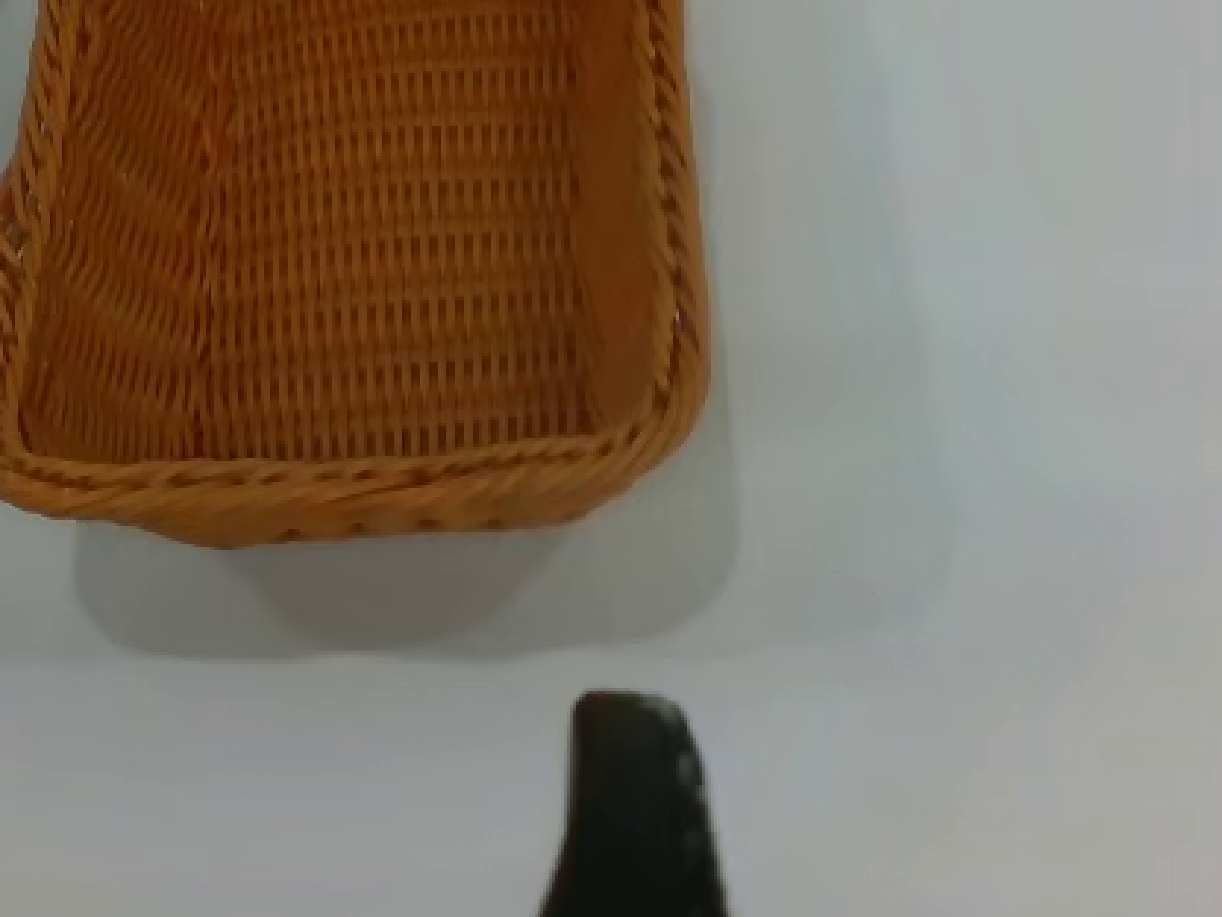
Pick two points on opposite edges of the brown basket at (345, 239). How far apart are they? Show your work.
Physical size: about 19.8 cm
Opposite edges: (21, 136), (687, 96)
Size in the image = sqrt((687 - 21)^2 + (136 - 96)^2) = 667 px
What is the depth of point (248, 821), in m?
0.505
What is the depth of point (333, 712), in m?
0.518
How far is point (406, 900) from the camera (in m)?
0.488
